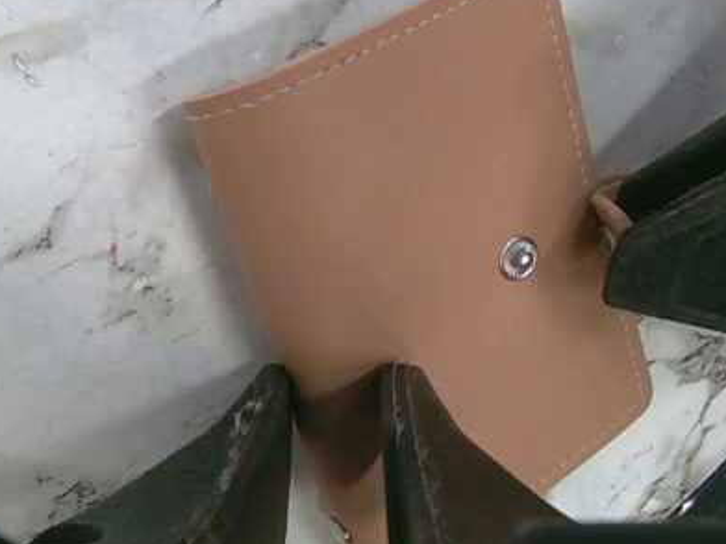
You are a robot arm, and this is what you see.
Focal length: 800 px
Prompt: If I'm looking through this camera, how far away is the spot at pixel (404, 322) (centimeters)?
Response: ~14.8 centimeters

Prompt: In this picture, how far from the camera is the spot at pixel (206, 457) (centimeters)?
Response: ~9.7 centimeters

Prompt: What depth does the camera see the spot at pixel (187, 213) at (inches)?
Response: ~5.5 inches

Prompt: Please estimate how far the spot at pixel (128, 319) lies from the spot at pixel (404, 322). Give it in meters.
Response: ~0.049 meters

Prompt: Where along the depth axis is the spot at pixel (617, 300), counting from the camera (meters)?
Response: ~0.146 meters

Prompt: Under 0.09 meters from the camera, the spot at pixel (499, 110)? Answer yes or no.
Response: No

